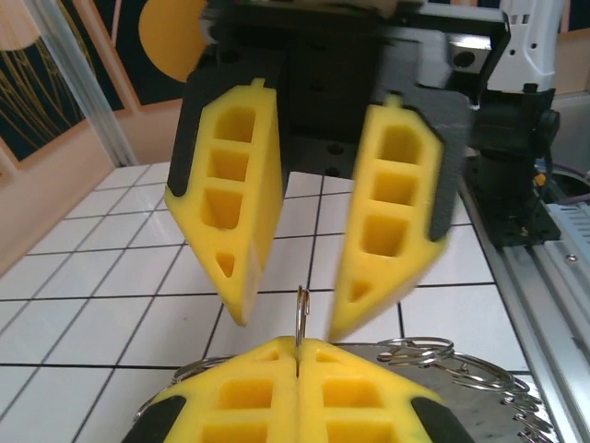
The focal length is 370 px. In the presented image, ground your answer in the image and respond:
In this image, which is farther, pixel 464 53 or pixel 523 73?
pixel 523 73

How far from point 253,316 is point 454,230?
26.5 centimetres

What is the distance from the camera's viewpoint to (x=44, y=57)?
729mm

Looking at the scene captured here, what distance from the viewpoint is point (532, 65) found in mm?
358

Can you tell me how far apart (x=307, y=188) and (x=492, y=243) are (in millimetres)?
285

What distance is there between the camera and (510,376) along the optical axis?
29.0 centimetres

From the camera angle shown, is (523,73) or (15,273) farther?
(15,273)

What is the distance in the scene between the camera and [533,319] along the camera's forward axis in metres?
0.335

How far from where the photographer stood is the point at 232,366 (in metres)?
0.076

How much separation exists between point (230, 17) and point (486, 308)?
35.1 centimetres

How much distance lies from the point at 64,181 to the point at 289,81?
0.782 m

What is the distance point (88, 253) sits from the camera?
578mm

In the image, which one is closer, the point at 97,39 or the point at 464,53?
the point at 464,53

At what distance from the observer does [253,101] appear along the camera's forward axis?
4.09 inches

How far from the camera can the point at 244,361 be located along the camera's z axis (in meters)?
0.079

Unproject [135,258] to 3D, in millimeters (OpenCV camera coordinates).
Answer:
(-233, 52, 538)

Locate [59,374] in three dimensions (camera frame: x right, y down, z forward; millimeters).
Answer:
(-256, 165, 395)
